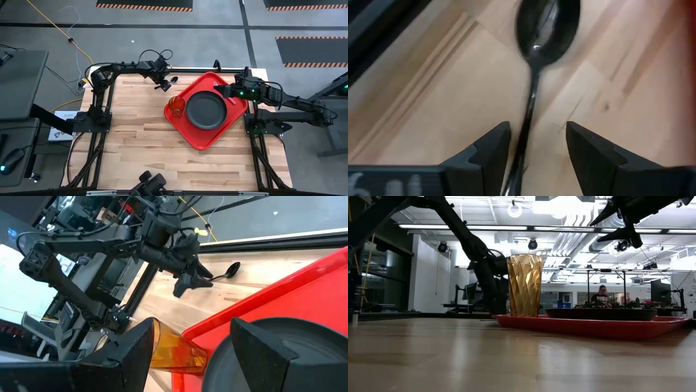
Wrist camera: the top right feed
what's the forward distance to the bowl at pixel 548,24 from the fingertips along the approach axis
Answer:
0.014 m
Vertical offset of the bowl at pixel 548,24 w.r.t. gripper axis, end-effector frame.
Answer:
up 0.061 m
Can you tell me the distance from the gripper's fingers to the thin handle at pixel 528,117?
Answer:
0.013 m
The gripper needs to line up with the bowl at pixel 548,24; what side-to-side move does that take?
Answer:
right 0.005 m
